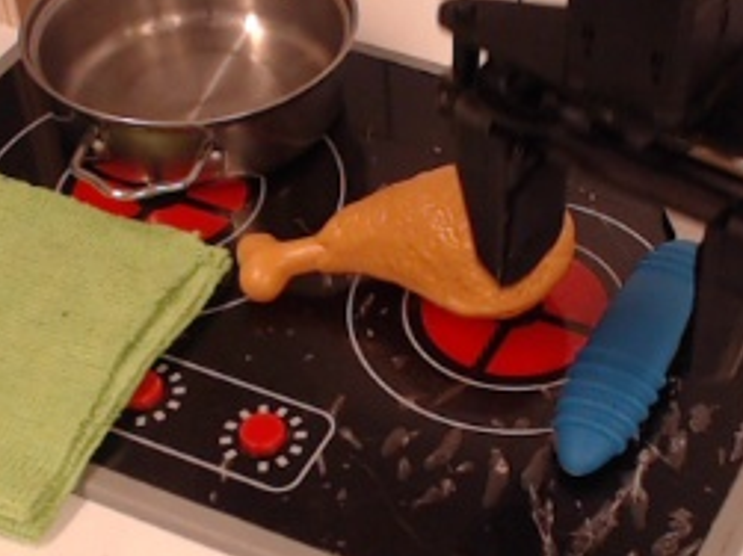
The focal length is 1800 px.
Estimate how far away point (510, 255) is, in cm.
42.7
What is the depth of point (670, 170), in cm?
38.9
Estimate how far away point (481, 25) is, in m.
0.39
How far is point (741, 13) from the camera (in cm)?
37.2
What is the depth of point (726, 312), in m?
0.39
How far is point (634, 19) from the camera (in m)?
0.36
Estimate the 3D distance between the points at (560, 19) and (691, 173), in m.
0.04
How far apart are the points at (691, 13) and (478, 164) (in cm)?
7.4
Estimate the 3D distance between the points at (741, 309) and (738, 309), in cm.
0.1
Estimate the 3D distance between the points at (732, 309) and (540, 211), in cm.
6.4
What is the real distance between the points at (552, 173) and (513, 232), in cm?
1.8
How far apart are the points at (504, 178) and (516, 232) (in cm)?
2.1
